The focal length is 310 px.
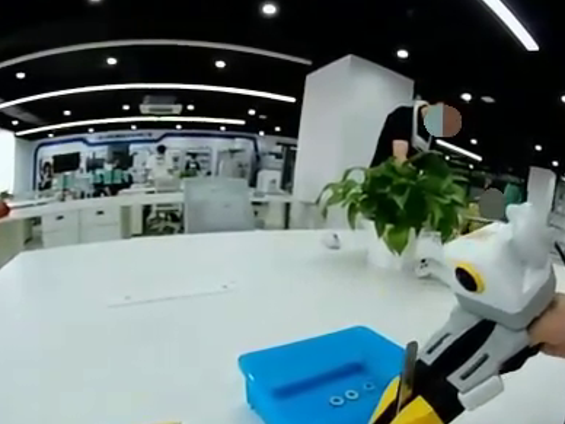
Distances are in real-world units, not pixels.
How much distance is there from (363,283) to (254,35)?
3.53 metres

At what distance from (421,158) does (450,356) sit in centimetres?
65.4

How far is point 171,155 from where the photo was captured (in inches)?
199.96

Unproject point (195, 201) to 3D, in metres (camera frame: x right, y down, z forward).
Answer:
(-0.493, -0.072, 1.711)

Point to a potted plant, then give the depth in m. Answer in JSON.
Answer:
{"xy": [398, 200], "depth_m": 0.671}

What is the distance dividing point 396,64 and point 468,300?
394.3cm

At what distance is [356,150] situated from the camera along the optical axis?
317.0 cm

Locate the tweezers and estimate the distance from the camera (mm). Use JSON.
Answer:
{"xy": [405, 391], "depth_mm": 177}

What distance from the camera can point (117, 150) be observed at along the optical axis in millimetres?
4780

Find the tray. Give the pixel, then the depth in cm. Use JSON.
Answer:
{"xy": [303, 391], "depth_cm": 28.7}

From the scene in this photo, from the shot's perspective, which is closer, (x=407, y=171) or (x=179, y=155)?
(x=407, y=171)

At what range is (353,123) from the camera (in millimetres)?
3134

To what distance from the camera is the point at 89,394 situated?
0.25 metres

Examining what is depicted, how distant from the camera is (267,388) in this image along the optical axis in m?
0.28

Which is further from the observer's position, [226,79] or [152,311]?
[226,79]

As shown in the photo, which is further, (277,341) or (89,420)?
(277,341)

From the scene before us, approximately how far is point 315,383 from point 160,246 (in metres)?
0.75

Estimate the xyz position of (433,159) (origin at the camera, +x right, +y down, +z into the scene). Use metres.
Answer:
(0.378, -0.151, 0.722)

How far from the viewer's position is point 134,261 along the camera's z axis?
748 mm

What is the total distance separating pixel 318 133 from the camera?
3498mm
